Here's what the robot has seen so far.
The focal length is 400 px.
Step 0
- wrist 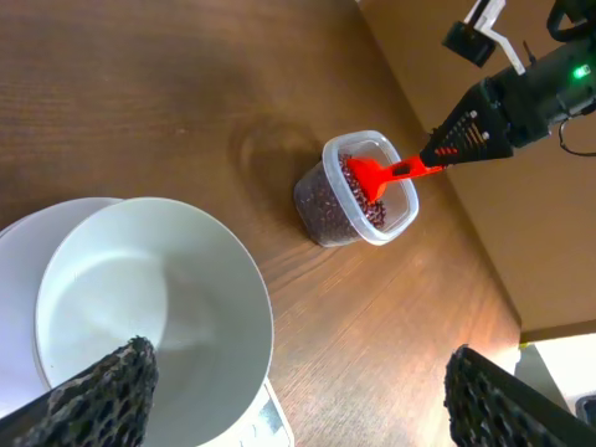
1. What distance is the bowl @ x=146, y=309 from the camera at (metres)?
~0.228 m.
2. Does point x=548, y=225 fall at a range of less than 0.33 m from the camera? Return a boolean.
False
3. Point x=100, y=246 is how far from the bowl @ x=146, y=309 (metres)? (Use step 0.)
~0.044 m.
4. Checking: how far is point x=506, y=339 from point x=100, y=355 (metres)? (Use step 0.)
~0.729 m.
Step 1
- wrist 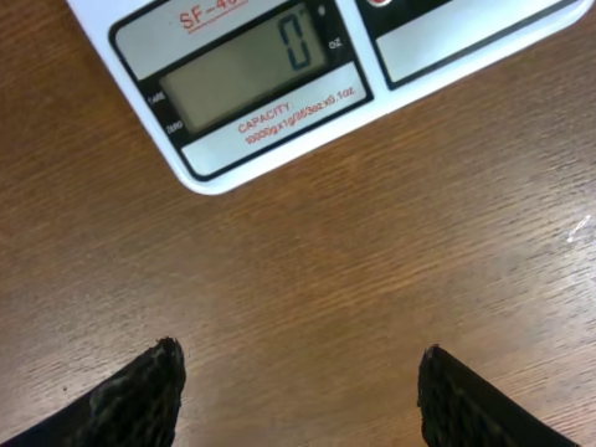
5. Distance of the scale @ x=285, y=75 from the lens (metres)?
~0.131 m.
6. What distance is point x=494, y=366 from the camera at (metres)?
~0.179 m.
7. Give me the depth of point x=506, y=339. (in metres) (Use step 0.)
~0.729 m.
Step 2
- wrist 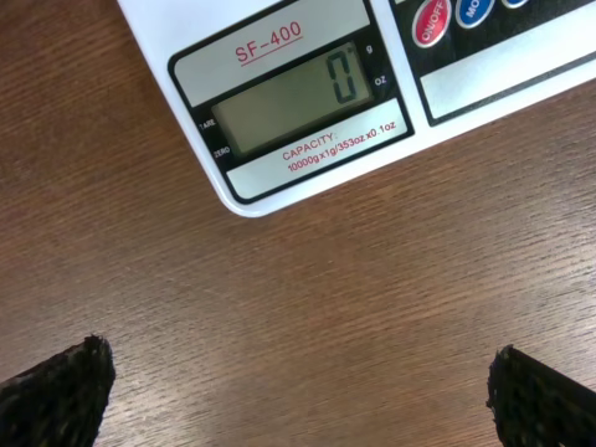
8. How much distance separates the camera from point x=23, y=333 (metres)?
~0.190 m.
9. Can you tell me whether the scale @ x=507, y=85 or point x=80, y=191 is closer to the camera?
The scale @ x=507, y=85.
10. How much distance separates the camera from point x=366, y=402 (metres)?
~0.184 m.
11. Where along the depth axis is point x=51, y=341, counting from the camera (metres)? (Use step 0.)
~0.189 m.
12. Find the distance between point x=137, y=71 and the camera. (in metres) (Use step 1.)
~0.129 m.
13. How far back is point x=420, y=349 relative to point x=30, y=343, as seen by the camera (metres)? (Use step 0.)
~0.315 m.
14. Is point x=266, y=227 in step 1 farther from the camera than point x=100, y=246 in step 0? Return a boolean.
False
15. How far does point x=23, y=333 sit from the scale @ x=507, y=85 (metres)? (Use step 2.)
~0.228 m.
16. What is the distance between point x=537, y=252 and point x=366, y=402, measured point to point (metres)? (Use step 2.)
~0.099 m.
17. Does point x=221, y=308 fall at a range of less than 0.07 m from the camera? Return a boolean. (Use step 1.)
False
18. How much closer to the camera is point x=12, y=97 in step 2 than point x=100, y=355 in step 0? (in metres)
0.040 m.
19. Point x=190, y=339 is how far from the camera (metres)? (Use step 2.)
~0.183 m.
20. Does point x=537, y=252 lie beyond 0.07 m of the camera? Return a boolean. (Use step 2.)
True
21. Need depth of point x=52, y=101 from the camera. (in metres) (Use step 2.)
~0.162 m.
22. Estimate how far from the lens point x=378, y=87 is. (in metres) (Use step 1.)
~0.133 m.
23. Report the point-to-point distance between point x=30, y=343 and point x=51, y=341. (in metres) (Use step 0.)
~0.008 m.
